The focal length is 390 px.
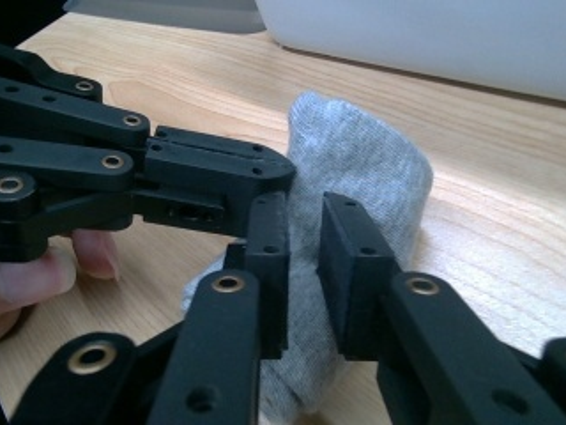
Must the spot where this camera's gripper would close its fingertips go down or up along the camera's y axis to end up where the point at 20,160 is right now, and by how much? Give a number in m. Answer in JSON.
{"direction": "up", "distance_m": 0.018}

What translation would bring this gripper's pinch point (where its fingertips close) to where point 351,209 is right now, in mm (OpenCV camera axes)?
(9, -7, -27)

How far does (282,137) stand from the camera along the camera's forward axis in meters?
0.179

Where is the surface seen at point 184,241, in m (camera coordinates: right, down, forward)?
(-0.040, 0.012, 0.156)

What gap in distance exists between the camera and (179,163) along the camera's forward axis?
0.097 meters

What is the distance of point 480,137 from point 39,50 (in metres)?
0.370

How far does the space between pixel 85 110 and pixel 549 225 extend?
142mm

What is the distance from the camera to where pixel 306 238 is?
96 mm

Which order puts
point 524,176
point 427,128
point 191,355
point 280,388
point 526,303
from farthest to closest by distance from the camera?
point 427,128
point 524,176
point 526,303
point 280,388
point 191,355

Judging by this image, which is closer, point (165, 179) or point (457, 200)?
point (165, 179)

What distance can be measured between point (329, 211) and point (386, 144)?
0.99 inches

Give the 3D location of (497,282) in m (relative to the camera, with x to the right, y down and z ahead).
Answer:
(0.063, 0.021, 0.114)

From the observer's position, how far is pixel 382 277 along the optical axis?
0.069m

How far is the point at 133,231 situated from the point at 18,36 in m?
0.398

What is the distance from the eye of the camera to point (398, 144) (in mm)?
96

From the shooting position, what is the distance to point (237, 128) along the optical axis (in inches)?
7.58

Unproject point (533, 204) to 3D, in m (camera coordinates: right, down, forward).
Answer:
(0.081, -0.003, 0.126)

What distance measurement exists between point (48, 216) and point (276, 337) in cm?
5.9

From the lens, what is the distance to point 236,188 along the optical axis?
0.336 ft

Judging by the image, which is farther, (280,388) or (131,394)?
(280,388)

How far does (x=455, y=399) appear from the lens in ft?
0.141

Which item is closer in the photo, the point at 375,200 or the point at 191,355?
the point at 191,355

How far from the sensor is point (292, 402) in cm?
8.9

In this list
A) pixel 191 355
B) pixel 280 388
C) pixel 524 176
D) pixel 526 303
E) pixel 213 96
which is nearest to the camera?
pixel 191 355

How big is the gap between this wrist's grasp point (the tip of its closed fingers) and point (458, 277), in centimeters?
5.0

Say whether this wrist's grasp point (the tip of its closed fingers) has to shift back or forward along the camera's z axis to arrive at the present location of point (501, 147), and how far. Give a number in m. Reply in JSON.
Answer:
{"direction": "forward", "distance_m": 0.030}

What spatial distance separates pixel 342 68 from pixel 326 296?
150mm
